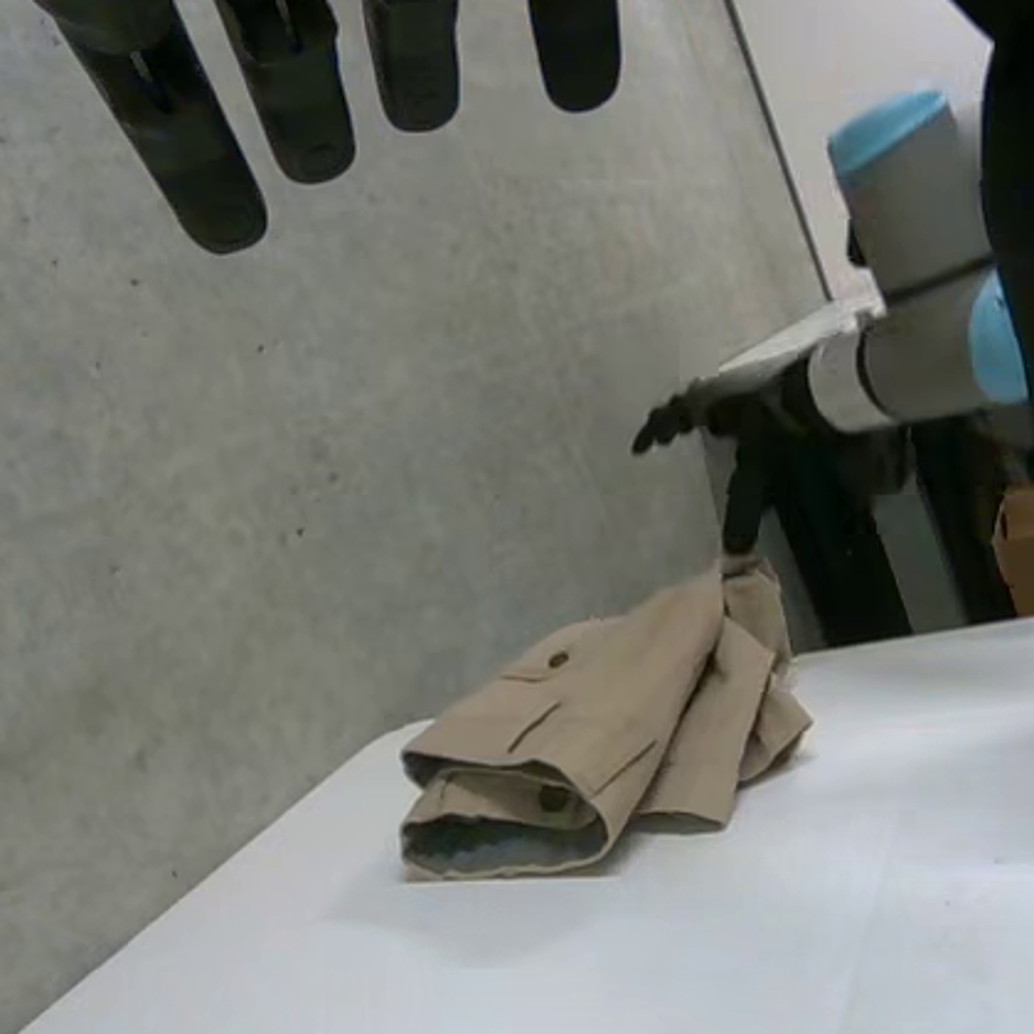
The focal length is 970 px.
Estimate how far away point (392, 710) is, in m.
0.95
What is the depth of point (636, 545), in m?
1.45
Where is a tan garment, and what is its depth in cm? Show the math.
Location: (646, 712)
Endpoints: (404, 819), (783, 672)
Apparent size = sqrt((783 - 404)^2 + (819 - 672)^2) = 407 px
True size ≈ 24.7 cm
Distance from the camera = focal length * true size / apparent size = 970 * 24.7 / 407 = 58.9 cm
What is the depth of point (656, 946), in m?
0.45
